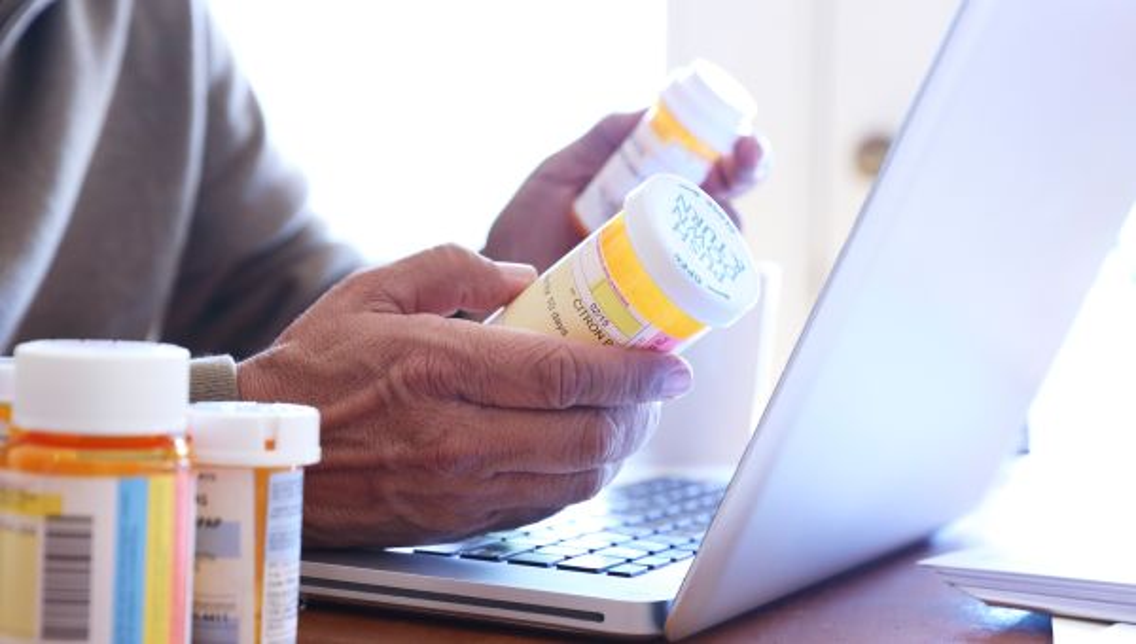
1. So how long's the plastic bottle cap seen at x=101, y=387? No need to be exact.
~4 centimetres
